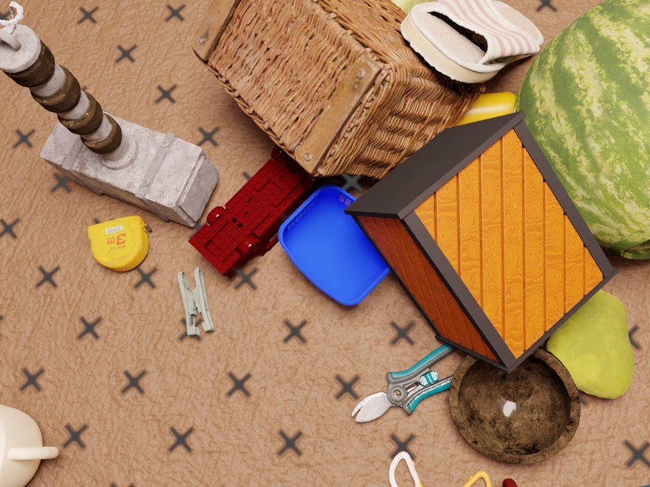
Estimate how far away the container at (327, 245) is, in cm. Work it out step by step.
Edges: (298, 206), (377, 285)
Physical size ~ 12.0 cm
Size in pixels = sqrt((377 - 298)**2 + (285 - 206)**2) = 112 px
Focal length ~ 620 px
Depth = focal length * physical size / size in pixels = 620 * 12.0 / 112 = 66.4 cm
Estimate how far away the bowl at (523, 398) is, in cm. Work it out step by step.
Edges: (449, 405), (580, 405)
Physical size ~ 13.0 cm
Size in pixels = 580 - 449 = 131 px
Depth = focal length * physical size / size in pixels = 620 * 13.0 / 131 = 61.5 cm
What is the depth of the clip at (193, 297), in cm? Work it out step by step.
Edges: (183, 271), (196, 336)
Physical size ~ 7.3 cm
Size in pixels = sqrt((196 - 183)**2 + (336 - 271)**2) = 66 px
Depth = focal length * physical size / size in pixels = 620 * 7.3 / 66 = 68.6 cm
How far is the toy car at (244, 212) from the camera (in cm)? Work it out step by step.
Edges: (303, 169), (209, 263)
Physical size ~ 14.8 cm
Size in pixels = sqrt((303 - 209)**2 + (263 - 169)**2) = 133 px
Depth = focal length * physical size / size in pixels = 620 * 14.8 / 133 = 69.0 cm
